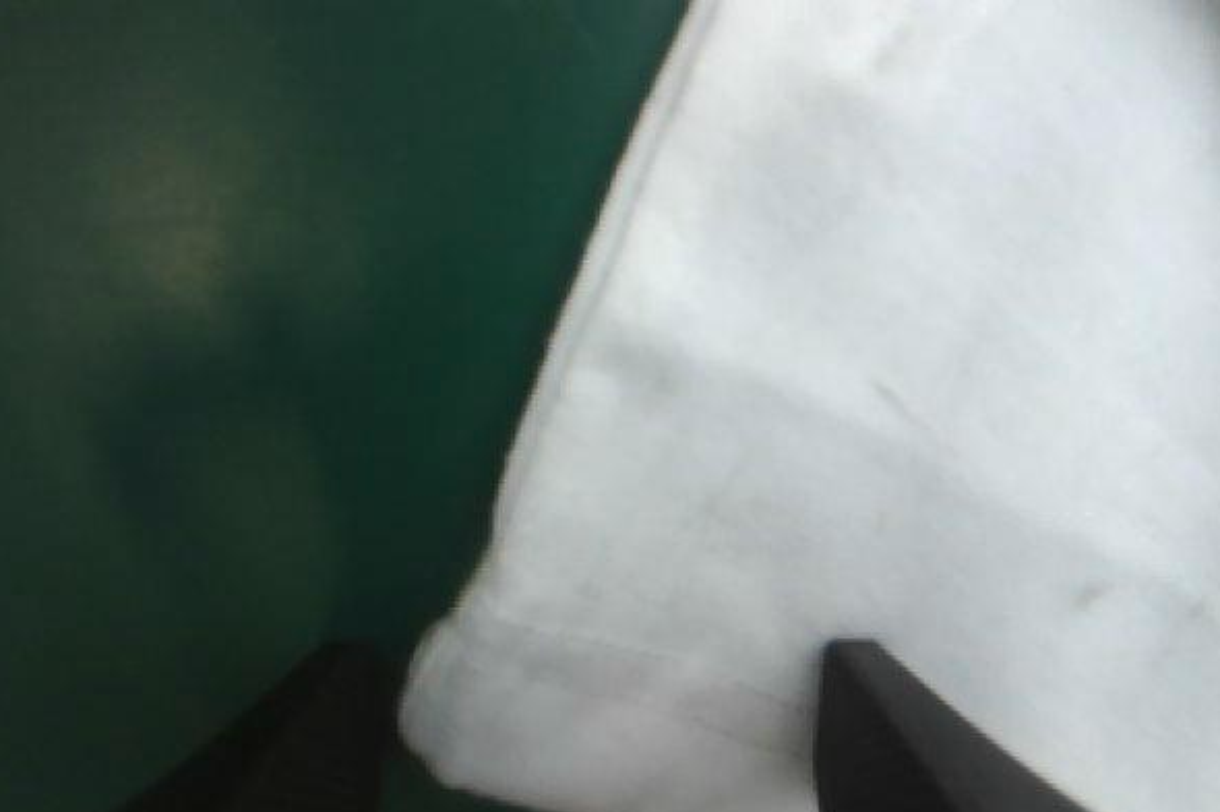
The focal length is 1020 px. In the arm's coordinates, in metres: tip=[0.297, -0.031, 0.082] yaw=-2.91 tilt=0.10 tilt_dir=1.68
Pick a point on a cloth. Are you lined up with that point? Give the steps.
Cloth: at (906, 362)
Where the gripper would land: (610, 696)
Offset right in the picture ≈ 0.030 m
Offset up in the picture ≈ 0.042 m
Picture right, in the arm's axes = (cos(yaw), sin(yaw)) = (cos(-2.91), sin(-2.91)) = (-0.973, -0.230)
Picture up, in the arm's axes = (-sin(yaw), cos(yaw)) = (0.230, -0.973)
Move = offset right × picture right + offset up × picture up = 0.030 × (-0.973, -0.230) + 0.042 × (0.230, -0.973) = (-0.020, -0.048) m
Goal = tip + move = (0.297, -0.031) + (-0.020, -0.048) = (0.277, -0.079) m
Length of the move = √((-0.020)² + (-0.048)²) = 0.052 m
Lined up (within 0.02 m)? 0.052 ≥ 0.02, so no
